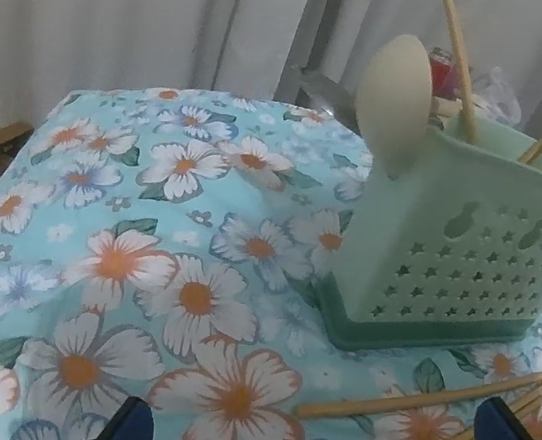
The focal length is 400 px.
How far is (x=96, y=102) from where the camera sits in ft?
1.288

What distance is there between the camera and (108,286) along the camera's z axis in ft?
0.645

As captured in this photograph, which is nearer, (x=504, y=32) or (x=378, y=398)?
(x=378, y=398)

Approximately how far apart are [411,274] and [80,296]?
173 mm

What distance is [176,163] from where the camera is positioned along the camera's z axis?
0.995 feet

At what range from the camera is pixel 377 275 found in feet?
0.635

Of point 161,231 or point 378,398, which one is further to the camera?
point 161,231

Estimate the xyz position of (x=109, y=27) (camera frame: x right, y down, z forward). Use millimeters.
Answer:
(-456, -559, 966)

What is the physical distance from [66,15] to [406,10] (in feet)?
3.144

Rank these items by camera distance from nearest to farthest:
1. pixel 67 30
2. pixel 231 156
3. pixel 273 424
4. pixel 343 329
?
pixel 273 424 < pixel 343 329 < pixel 231 156 < pixel 67 30

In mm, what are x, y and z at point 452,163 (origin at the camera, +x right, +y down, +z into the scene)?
(74, -26, 152)

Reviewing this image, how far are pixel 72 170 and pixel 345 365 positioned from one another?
244 mm

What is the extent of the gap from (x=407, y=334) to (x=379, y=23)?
1.055 metres

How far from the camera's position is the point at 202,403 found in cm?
16.4

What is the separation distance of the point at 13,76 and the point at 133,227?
1134 mm

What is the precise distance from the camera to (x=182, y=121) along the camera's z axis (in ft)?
1.169

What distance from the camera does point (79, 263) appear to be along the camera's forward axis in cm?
20.8

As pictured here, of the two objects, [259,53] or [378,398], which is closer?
[378,398]

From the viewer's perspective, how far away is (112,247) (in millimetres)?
221

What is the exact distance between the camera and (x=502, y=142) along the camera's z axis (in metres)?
0.226

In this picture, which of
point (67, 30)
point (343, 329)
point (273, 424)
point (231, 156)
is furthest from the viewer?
point (67, 30)

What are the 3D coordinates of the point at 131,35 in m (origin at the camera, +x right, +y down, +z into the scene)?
(-0.395, -0.532, 0.992)

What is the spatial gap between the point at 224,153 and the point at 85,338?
0.659ft
